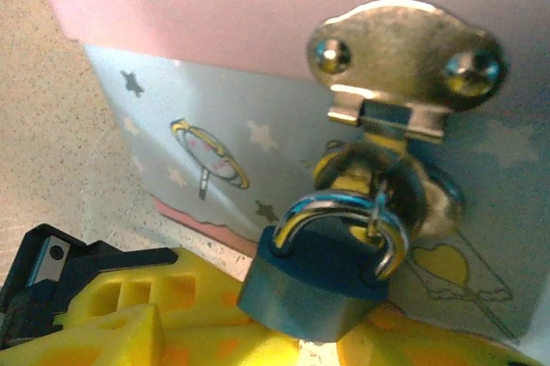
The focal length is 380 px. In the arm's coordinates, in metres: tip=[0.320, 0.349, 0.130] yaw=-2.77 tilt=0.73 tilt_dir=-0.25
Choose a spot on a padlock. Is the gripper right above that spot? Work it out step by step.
Padlock: at (313, 284)
Going straight down, the gripper lands at: (248, 325)
Error right in the image ≈ 0.023 m
Error up in the image ≈ 0.017 m
Image right, in the arm's axes = (cos(yaw), sin(yaw)) = (cos(-2.77), sin(-2.77)) = (-0.932, -0.363)
Image up, in the arm's axes = (-sin(yaw), cos(yaw)) = (0.363, -0.932)
Move = error right × image right + error up × image up = 0.023 × (-0.932, -0.363) + 0.017 × (0.363, -0.932) = (-0.015, -0.024) m
Target = tip + move = (0.320, 0.349) + (-0.015, -0.024) = (0.305, 0.325) m
Length of the move = √((-0.015)² + (-0.024)²) = 0.028 m
Lined up (within 0.02 m)? 0.028 ≥ 0.02, so no
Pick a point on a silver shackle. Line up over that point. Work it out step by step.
Silver shackle: at (362, 210)
Going straight down, the gripper lands at: (248, 325)
Error right in the image ≈ 0.031 m
Error up in the image ≈ 0.031 m
Image right, in the arm's axes = (cos(yaw), sin(yaw)) = (cos(-2.77), sin(-2.77)) = (-0.932, -0.363)
Image up, in the arm's axes = (-sin(yaw), cos(yaw)) = (0.363, -0.932)
Move = error right × image right + error up × image up = 0.031 × (-0.932, -0.363) + 0.031 × (0.363, -0.932) = (-0.018, -0.040) m
Target = tip + move = (0.320, 0.349) + (-0.018, -0.040) = (0.302, 0.309) m
Length of the move = √((-0.018)² + (-0.040)²) = 0.044 m
Lined up before moving (within 0.02 m)? 0.044 ≥ 0.02, so no
